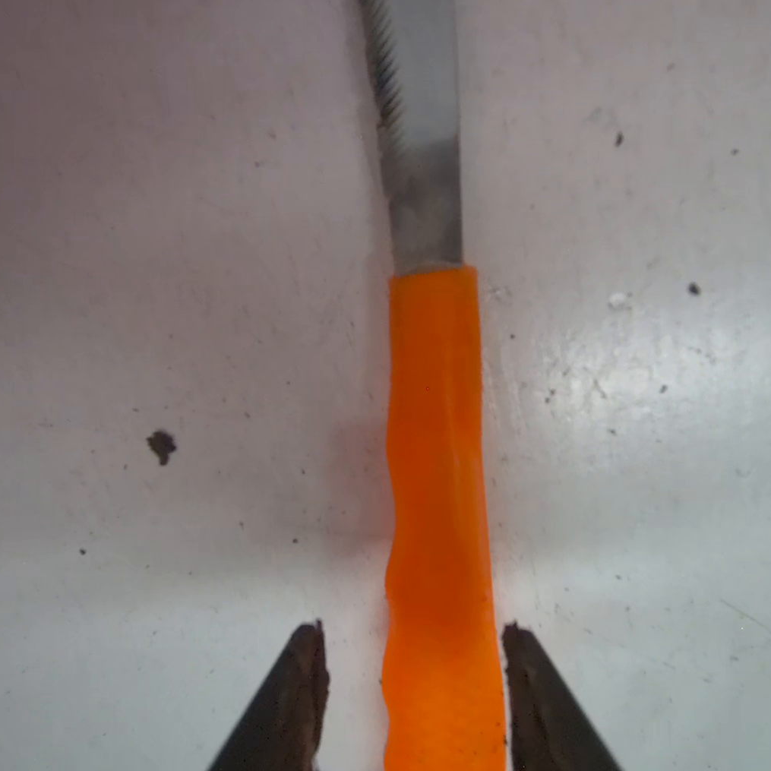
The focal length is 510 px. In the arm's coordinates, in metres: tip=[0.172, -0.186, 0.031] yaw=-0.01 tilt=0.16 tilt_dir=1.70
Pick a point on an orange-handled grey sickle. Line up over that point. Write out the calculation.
Orange-handled grey sickle: at (412, 4)
Spot straight below the gripper: (408, 569)
Gap right in the image ≈ 0.001 m
Gap up in the image ≈ 0.104 m
Image right, in the arm's axes = (cos(yaw), sin(yaw)) = (cos(-0.01), sin(-0.01)) = (1.000, -0.010)
Image up, in the arm's axes = (-sin(yaw), cos(yaw)) = (0.010, 1.000)
Move = gap right × image right + gap up × image up = 0.001 × (1.000, -0.010) + 0.104 × (0.010, 1.000) = (0.002, 0.104) m
Goal = tip + move = (0.172, -0.186) + (0.002, 0.104) = (0.174, -0.082) m
Length of the move = √(0.002² + 0.104²) = 0.104 m
Lined up before the move (within 0.02 m)? 0.104 ≥ 0.02, so no
